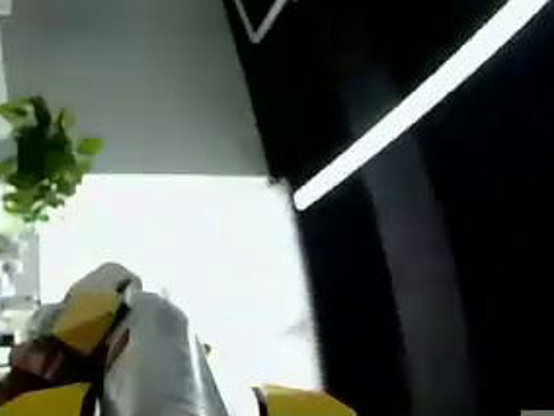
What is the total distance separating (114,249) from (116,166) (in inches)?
22.27

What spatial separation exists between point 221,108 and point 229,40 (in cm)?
80.6

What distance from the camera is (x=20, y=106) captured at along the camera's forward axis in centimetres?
100.9

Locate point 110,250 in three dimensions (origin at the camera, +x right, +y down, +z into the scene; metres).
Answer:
(-1.032, 0.274, 2.428)

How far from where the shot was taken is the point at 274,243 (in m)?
3.078

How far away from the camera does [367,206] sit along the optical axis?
3.009m

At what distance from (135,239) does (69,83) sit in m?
1.248

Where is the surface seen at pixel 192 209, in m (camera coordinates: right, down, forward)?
(-0.584, 0.014, 2.820)

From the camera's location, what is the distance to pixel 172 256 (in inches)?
103.87

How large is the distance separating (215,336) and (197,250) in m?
0.590

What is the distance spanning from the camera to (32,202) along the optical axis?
0.996 metres

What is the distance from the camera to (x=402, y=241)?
9.099 feet

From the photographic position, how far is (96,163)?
2544 mm

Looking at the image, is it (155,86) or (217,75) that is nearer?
(155,86)

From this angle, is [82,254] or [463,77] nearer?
[463,77]

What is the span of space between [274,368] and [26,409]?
112.96 inches

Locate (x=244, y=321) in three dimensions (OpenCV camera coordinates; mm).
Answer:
(-201, 768, 2753)

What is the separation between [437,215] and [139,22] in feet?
9.031

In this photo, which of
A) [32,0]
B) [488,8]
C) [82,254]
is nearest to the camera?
[488,8]

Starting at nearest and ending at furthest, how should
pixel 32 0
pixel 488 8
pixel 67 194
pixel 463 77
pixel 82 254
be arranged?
pixel 67 194
pixel 463 77
pixel 488 8
pixel 82 254
pixel 32 0

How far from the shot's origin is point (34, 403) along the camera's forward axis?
0.263 feet

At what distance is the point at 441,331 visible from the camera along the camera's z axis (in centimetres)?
254.7

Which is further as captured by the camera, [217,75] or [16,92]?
[217,75]
